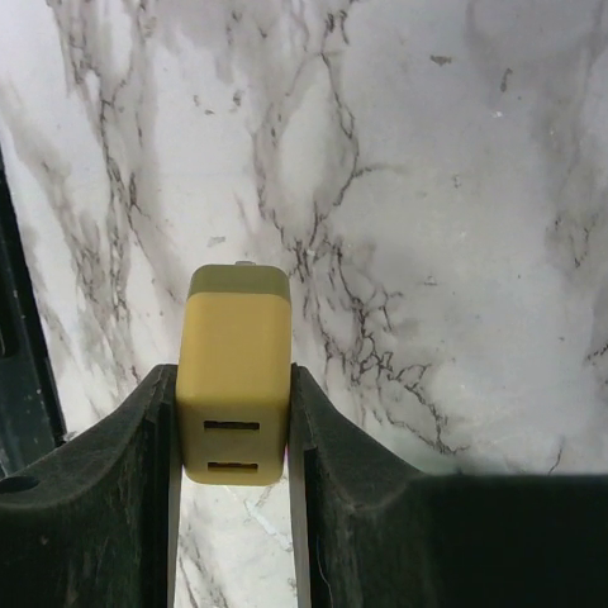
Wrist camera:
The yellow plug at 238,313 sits 0.9 inches from the gripper's fingertips.
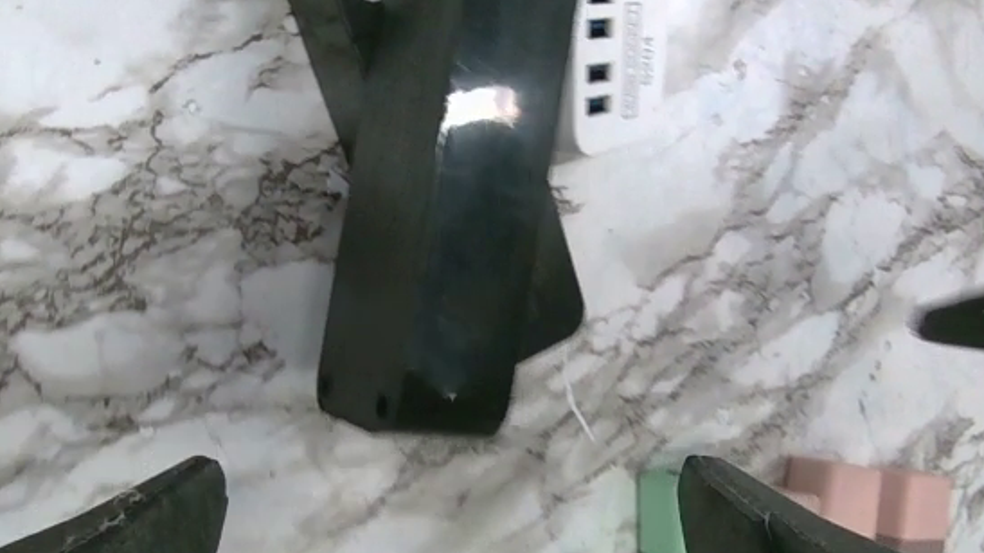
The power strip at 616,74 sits 6.0 inches from the gripper's fingertips.
